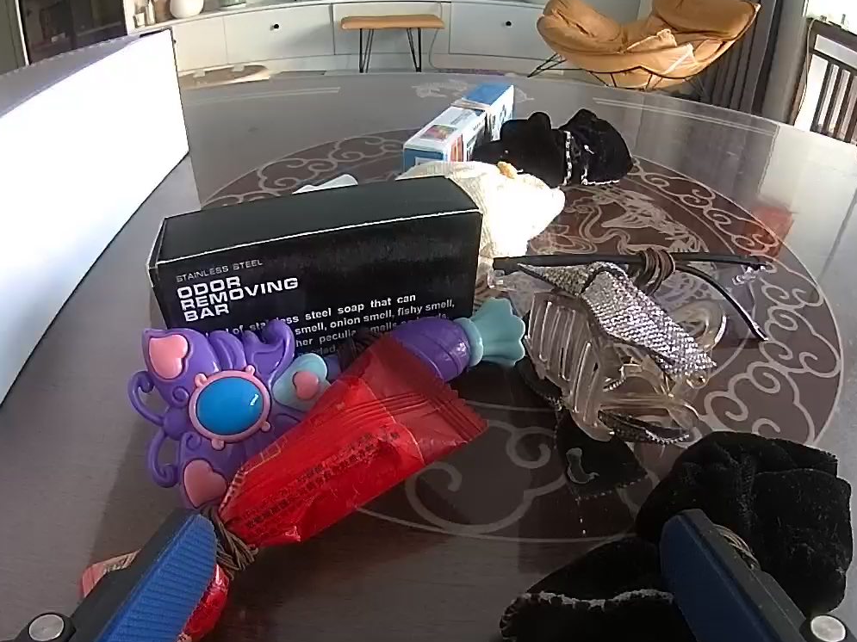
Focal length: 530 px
Where in the image can you see the purple toy? Don't guess: give 'missing' if it isn't shown.
Answer:
<208, 404>
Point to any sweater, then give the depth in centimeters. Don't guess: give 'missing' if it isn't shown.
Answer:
missing
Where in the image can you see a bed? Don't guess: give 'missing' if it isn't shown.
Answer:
missing
Give a pixel on a red packet, and its distance along the optical axis in centimeters. Don't guess: give 'missing' if it isn't shown.
Answer:
<354, 455>, 14.7 cm
Locate a black velvet scrunchie with one point. Don't guess: give 'missing' if it isn't shown.
Answer:
<759, 498>
